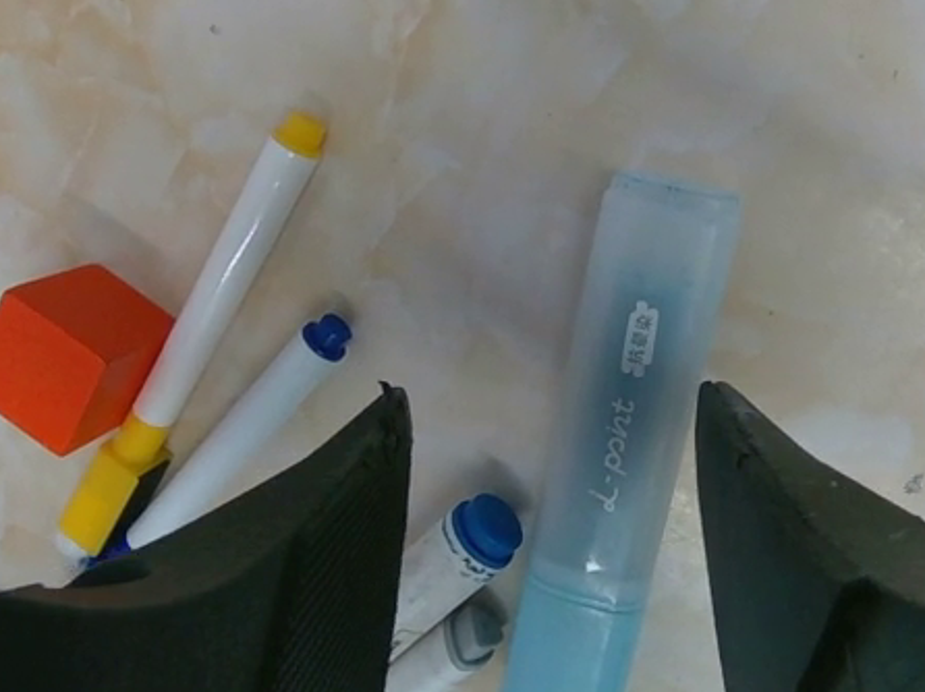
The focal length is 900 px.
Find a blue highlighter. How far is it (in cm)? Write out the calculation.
Pixel: (621, 456)
Endpoints: (555, 463), (670, 491)
Apparent size = sqrt((670 - 555)**2 + (491 - 463)**2) = 118 px
Real size ~ 2.1 cm
Distance = focal length * real size / apparent size = 900 * 2.1 / 118 = 16.0 cm
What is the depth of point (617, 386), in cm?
15.6
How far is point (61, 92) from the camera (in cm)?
18.3
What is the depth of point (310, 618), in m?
0.080
